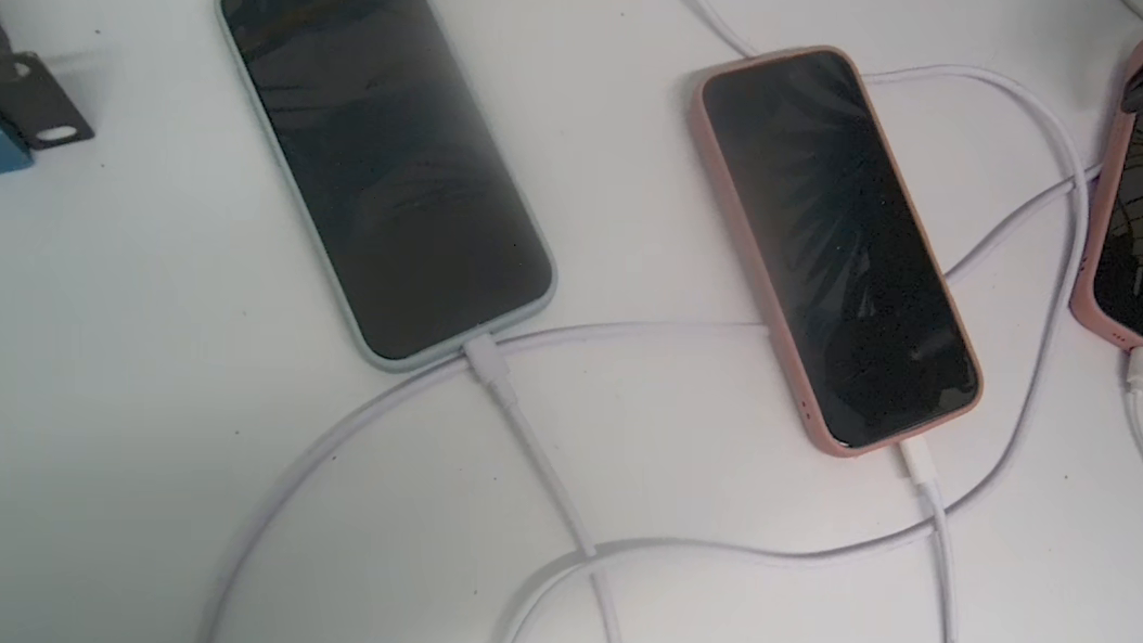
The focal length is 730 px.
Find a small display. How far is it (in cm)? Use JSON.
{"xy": [438, 259], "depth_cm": 25.2}
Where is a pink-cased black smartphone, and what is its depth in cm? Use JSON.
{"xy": [865, 326], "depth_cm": 27.5}
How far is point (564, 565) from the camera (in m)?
0.25
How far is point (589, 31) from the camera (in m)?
0.30
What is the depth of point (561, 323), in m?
0.27
